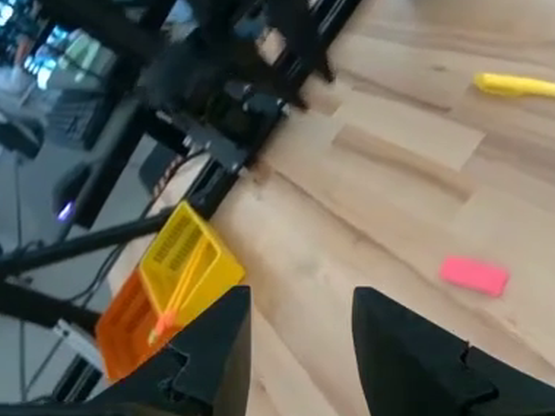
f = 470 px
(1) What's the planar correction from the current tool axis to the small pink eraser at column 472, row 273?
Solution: right: 15.5 cm and down: 11.2 cm
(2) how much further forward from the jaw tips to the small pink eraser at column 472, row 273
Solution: approx. 24.0 cm
